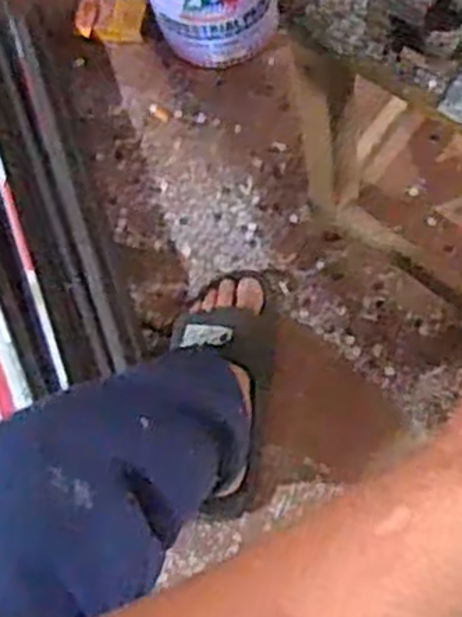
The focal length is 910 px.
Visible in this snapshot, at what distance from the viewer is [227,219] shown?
1.109m

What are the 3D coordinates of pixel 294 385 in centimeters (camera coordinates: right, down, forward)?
(7.3, 8.4, 105.0)

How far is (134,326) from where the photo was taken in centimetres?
105.1

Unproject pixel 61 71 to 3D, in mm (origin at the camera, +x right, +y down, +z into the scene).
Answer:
(-221, -311, 1181)

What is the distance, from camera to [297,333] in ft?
3.433

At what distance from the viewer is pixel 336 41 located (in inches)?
26.12

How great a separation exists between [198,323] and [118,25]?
1.503 ft

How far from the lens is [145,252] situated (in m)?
1.101

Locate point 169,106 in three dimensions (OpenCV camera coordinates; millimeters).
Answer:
(-80, -262, 1162)

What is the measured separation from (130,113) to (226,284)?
0.285 metres

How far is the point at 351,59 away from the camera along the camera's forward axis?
0.654 metres

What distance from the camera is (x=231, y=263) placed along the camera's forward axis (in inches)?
43.04

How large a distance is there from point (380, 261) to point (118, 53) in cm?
46.1

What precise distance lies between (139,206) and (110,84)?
0.186 metres

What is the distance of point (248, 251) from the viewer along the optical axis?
1.095 m

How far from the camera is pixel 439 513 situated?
0.270m

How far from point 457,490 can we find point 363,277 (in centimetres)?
77.7
